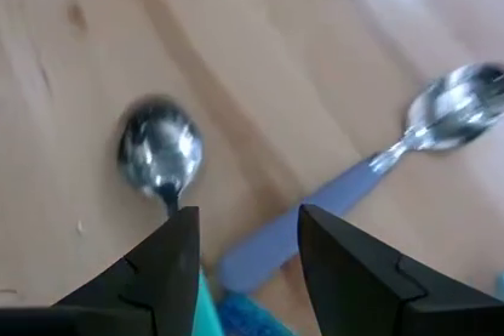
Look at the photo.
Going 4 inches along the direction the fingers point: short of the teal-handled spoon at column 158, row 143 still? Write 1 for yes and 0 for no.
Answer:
0
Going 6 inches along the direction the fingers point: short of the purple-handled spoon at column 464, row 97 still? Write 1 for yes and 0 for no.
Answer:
0
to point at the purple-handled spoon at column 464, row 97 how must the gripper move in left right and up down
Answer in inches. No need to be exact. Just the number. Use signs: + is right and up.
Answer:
5, 1
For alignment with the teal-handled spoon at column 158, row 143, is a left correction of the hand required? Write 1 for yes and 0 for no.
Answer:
1
